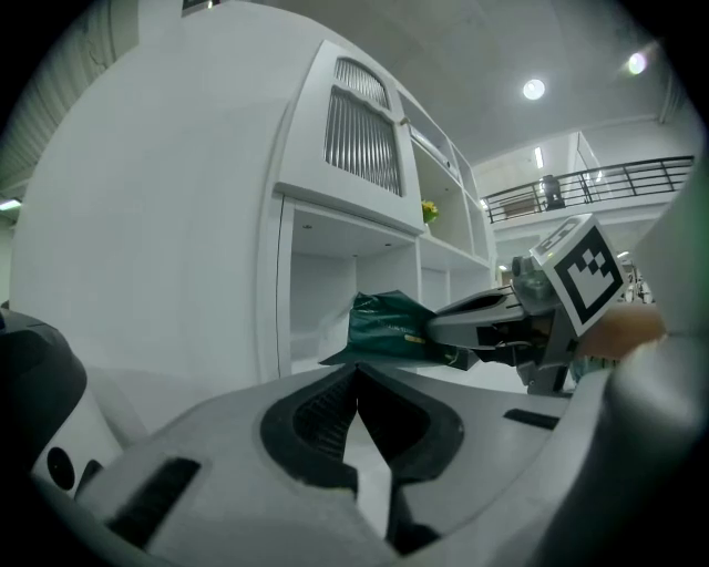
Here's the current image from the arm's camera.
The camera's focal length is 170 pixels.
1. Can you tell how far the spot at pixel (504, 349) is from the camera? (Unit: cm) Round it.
Approximately 11 cm.
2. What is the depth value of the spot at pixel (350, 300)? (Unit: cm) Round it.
Estimated at 51 cm.
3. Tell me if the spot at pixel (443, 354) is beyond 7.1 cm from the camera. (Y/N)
Y
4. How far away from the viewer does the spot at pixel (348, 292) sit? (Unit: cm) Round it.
Around 51 cm.
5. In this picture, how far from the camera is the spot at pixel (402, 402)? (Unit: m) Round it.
About 0.06 m from the camera.
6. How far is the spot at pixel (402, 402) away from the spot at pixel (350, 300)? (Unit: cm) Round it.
I get 45 cm.
